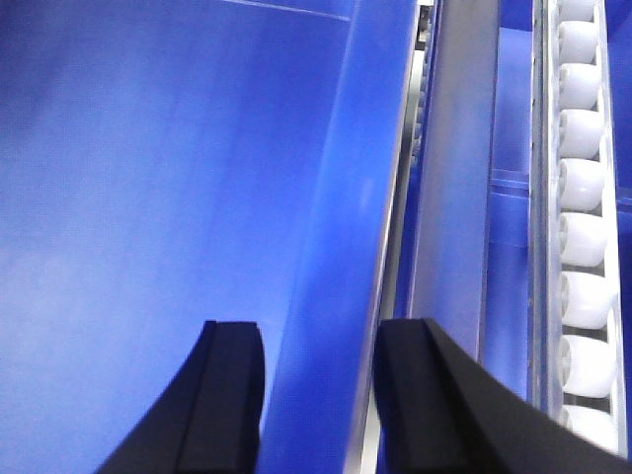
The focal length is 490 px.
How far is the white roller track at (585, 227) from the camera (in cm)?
28.1
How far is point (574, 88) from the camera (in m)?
0.327
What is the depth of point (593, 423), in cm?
24.8
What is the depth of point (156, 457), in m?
0.071
